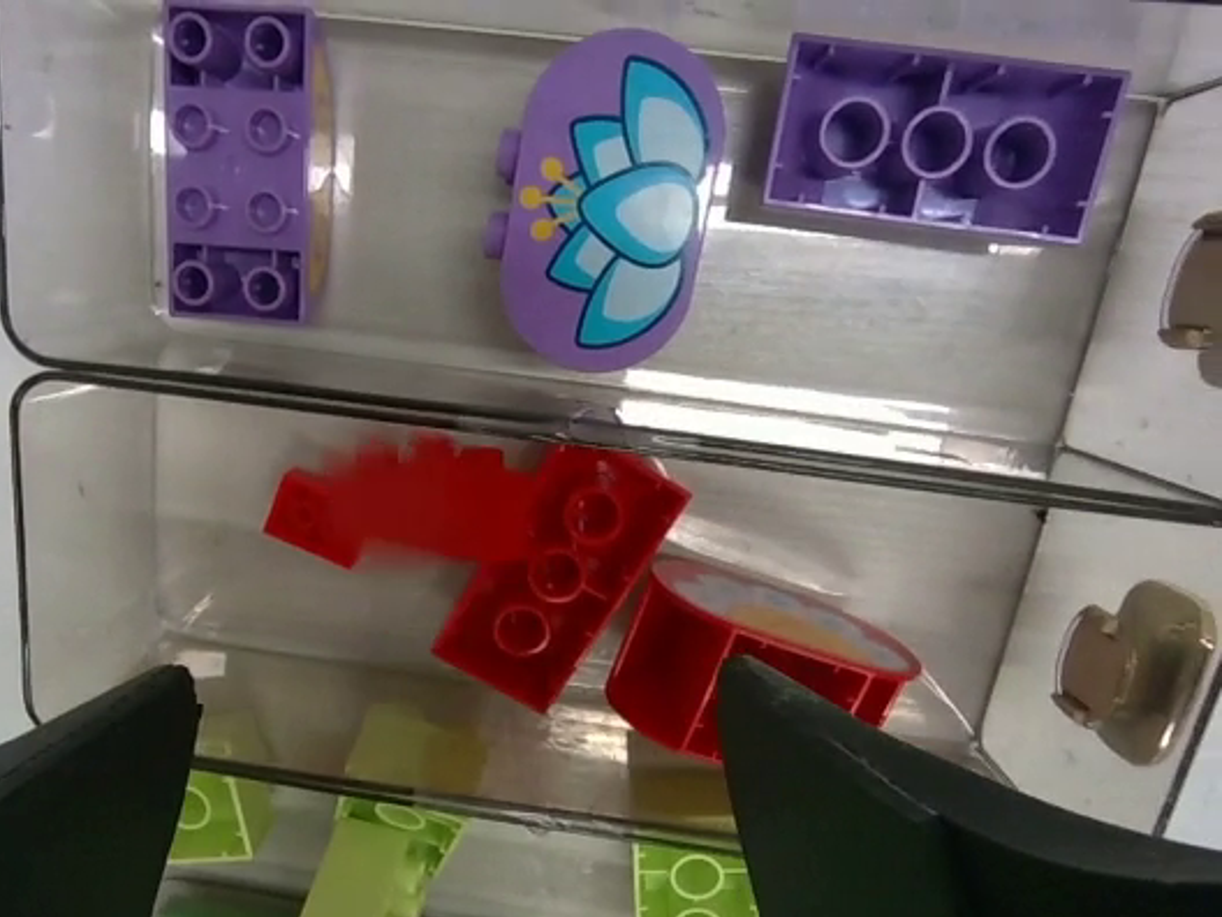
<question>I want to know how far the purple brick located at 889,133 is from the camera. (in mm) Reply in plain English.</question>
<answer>In camera coordinates, the purple brick located at 889,133 has a depth of 177 mm.</answer>
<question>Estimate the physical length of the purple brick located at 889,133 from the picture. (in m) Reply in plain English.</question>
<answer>Judging from the image, the purple brick located at 889,133 is about 0.062 m long.</answer>
